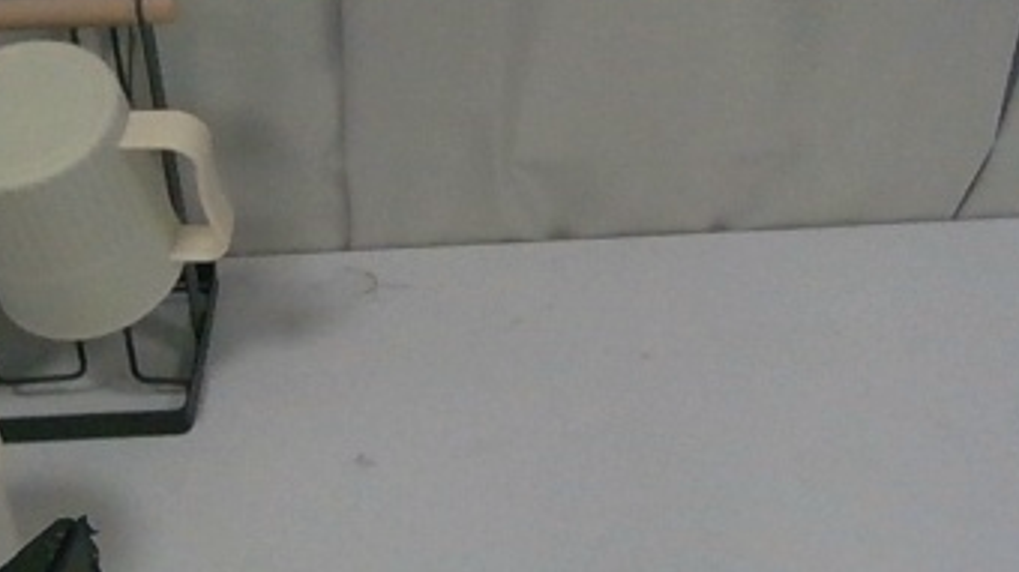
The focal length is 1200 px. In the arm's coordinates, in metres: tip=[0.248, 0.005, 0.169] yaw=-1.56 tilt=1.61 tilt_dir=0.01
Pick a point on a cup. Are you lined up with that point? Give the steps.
Cup: at (34, 145)
Going straight down, the gripper lands: below the image
Error right in the image ~ -0.154 m
Error up in the image ~ 0.313 m
Image right, in the arm's axes = (cos(yaw), sin(yaw)) = (cos(-1.56), sin(-1.56)) = (0.011, -1.000)
Image up, in the arm's axes = (-sin(yaw), cos(yaw)) = (1.000, 0.011)
Move = error right * image right + error up * image up = -0.154 * (0.011, -1.000) + 0.313 * (1.000, 0.011) = (0.311, 0.157) m
Goal = tip + move = (0.248, 0.005) + (0.311, 0.157) = (0.559, 0.162) m
Distance to move = sqrt(0.311**2 + 0.157**2) = 0.348 m
Lined up (within 0.02 m)? 0.348 >= 0.02, so no
